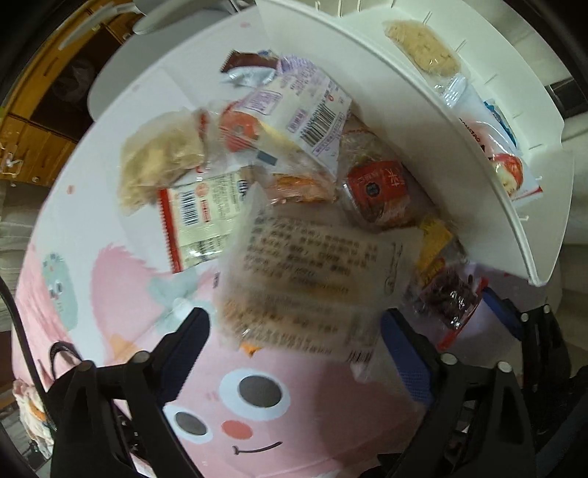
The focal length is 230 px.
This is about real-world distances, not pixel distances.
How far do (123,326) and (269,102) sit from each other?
24.2 cm

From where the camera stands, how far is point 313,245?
11.3 cm

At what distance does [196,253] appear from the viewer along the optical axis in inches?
6.41

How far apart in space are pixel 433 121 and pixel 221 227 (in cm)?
15.6

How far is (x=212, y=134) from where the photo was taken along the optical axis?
160 mm

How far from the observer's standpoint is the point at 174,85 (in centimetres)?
16.7

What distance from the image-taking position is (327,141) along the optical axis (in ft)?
0.381

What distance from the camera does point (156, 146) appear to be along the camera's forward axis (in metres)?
0.136

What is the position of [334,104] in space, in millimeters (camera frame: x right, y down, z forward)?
(25, -86, 114)

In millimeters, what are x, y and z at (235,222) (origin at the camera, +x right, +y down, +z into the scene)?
(-41, -19, 157)

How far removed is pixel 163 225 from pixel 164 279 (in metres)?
0.049

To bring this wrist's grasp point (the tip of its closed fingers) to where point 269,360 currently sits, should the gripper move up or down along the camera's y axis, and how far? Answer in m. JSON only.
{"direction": "down", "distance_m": 0.060}

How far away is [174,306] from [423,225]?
0.714 ft

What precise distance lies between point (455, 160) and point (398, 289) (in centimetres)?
8.7

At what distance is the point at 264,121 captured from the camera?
10.2cm

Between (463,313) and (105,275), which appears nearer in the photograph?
(463,313)

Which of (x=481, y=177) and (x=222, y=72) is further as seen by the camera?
(x=222, y=72)

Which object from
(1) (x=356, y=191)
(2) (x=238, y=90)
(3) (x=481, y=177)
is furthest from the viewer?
(2) (x=238, y=90)

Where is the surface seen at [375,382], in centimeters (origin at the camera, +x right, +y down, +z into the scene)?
(7.7, 12.5, 17.6)

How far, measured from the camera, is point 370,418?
179mm

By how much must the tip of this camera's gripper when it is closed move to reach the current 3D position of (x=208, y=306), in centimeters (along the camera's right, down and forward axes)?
(-7.0, 1.2, 4.5)

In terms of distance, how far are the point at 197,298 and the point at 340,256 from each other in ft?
0.418

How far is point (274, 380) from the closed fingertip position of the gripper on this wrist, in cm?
9.6

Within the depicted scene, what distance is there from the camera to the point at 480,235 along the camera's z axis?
0.417 feet

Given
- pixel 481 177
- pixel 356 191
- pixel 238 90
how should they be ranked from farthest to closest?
pixel 238 90 > pixel 356 191 > pixel 481 177

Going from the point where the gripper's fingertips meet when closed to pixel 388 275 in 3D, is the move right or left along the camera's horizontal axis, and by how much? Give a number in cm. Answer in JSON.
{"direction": "right", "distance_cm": 5.3}

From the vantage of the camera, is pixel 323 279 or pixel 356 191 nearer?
pixel 323 279
